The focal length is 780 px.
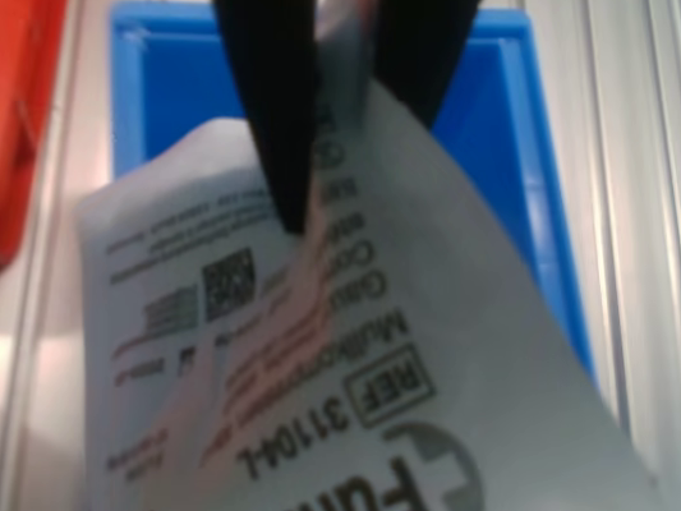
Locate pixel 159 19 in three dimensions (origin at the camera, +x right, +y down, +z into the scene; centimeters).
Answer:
(-6.0, -7.8, 25.6)

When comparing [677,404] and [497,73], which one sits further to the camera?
[677,404]

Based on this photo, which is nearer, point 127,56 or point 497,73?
point 127,56

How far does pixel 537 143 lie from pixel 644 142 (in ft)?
0.627

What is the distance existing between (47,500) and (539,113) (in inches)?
9.75

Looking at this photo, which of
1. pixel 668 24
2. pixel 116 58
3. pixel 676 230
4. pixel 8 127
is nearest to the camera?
pixel 116 58

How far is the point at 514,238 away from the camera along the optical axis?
28.4cm

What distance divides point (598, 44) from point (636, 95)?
1.44 inches

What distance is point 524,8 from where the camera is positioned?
45.0cm

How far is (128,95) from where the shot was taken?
251mm

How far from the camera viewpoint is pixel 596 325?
1.326ft

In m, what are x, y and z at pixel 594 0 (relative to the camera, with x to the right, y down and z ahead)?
(0.149, -0.150, 0.463)

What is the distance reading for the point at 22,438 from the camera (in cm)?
32.6

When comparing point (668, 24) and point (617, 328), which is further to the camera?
point (668, 24)

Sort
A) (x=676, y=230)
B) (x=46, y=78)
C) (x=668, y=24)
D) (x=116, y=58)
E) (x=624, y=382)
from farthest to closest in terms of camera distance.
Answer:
1. (x=668, y=24)
2. (x=676, y=230)
3. (x=624, y=382)
4. (x=46, y=78)
5. (x=116, y=58)

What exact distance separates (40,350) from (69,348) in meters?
0.012

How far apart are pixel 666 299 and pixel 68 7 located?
0.340 m

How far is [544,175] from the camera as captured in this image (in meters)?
0.278

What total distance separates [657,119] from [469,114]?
184mm

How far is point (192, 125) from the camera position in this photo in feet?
1.052

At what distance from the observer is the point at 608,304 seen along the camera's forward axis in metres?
0.409

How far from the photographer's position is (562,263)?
0.269 metres

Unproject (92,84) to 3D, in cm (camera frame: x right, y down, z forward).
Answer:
(-12.0, -8.3, 37.5)
